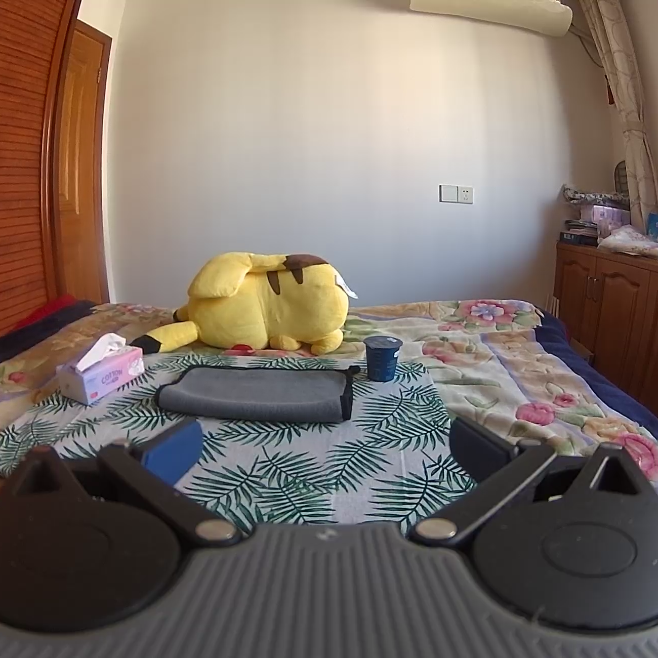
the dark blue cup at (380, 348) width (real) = 5 centimetres.
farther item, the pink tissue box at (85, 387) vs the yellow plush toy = The yellow plush toy.
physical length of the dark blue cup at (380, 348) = 8 centimetres.
